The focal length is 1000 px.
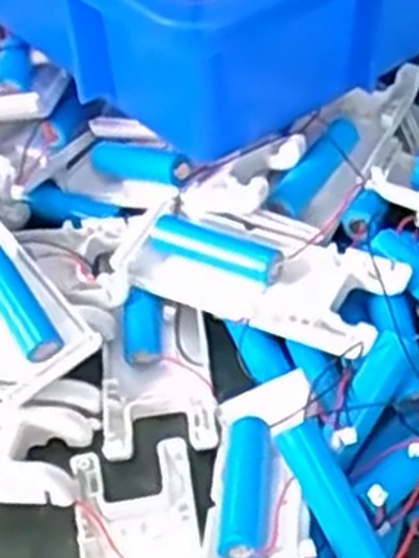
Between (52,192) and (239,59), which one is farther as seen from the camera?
(52,192)

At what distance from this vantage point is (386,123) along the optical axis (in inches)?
16.19

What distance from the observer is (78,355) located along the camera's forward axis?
0.347 meters

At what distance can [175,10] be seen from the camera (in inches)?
12.65

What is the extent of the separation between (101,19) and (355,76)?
0.106 m

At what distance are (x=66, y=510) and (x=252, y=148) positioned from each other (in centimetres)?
15.3

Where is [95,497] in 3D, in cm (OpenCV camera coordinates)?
(-3.7, 7.2, 33.2)

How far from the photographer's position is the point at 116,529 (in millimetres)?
331

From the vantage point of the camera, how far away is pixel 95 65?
0.385 metres

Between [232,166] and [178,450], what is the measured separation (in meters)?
0.114

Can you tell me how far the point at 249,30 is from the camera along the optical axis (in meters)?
0.332

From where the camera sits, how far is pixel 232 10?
0.323 meters

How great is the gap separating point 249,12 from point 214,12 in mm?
11

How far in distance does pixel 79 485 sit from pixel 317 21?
0.180 m

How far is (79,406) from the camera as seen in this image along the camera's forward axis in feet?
1.166

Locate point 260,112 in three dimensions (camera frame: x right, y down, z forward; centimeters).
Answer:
(2.0, -6.3, 38.6)

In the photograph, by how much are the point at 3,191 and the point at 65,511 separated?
5.08 inches

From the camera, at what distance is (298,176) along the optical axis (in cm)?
38.9

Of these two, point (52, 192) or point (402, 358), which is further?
point (52, 192)

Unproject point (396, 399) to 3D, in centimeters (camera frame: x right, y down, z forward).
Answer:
(6.3, 4.0, 33.1)
